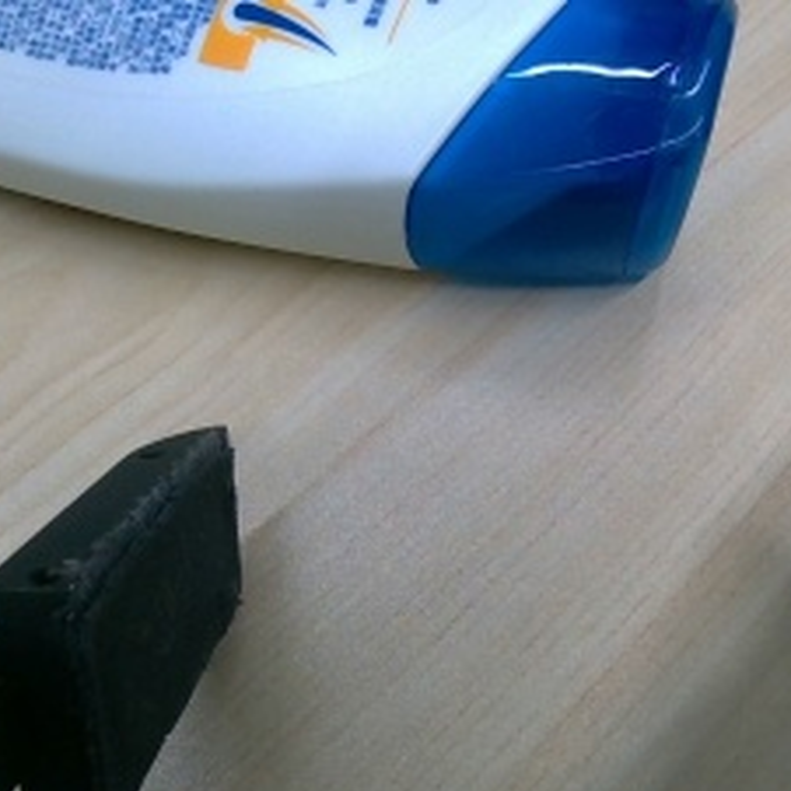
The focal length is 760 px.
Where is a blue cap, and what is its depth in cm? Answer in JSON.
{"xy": [554, 187], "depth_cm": 10.5}
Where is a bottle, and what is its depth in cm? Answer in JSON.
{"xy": [467, 138], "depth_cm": 10.3}
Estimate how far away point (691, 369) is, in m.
0.121
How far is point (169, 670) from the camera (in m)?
0.072
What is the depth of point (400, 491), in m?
0.111
